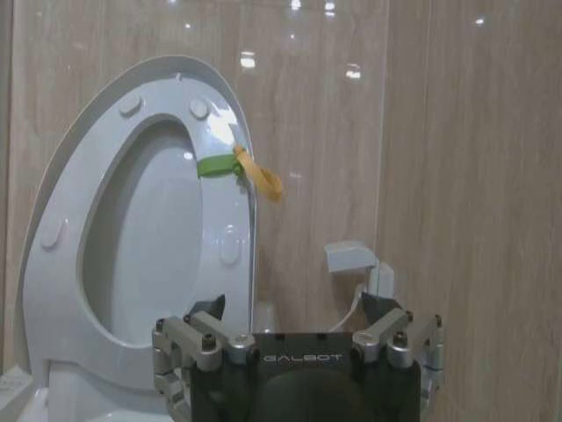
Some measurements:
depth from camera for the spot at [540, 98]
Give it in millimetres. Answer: Looking through the camera, the spot at [540, 98] is about 306 millimetres away.
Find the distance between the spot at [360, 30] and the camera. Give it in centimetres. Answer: Relative to the camera, the spot at [360, 30] sits at a depth of 81.6 centimetres.
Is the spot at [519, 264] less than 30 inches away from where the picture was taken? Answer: Yes
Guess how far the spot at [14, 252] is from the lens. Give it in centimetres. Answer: Relative to the camera, the spot at [14, 252] sits at a depth of 77.6 centimetres.
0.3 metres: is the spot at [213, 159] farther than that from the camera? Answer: Yes
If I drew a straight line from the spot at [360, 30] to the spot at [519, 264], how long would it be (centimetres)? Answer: From the spot at [360, 30] to the spot at [519, 264] it is 67.0 centimetres.
